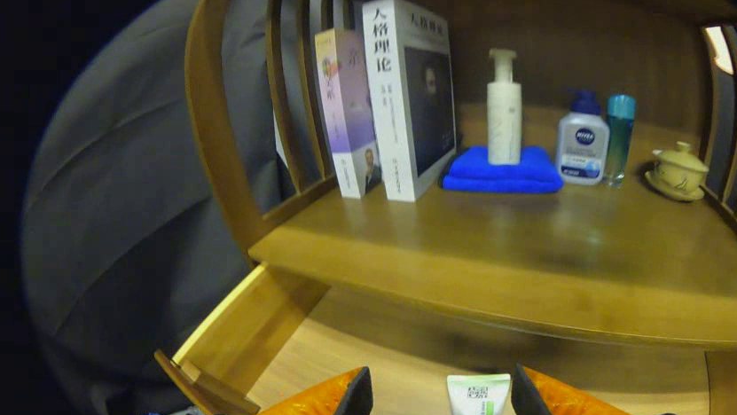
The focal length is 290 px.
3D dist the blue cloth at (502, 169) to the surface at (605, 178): 14.7 cm.
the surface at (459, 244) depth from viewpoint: 22.4 cm.
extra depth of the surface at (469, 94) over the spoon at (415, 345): Spoon not visible.
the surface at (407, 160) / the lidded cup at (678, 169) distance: 32.6 cm.
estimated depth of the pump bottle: 30.8 cm.
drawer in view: Yes.
